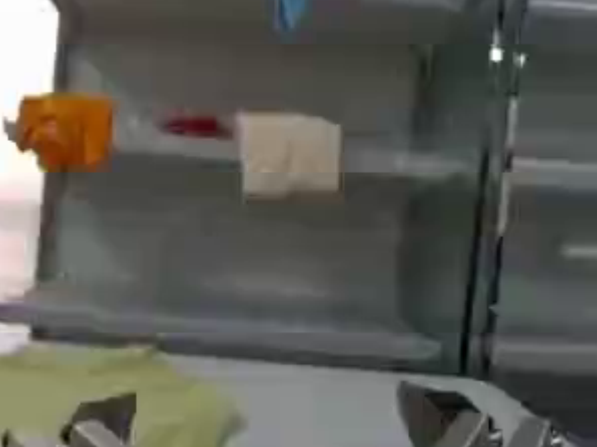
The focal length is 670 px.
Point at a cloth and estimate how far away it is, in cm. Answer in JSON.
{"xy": [291, 143], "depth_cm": 129.2}
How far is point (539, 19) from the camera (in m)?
1.283
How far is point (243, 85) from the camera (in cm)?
167.1
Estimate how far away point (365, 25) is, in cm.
148.4
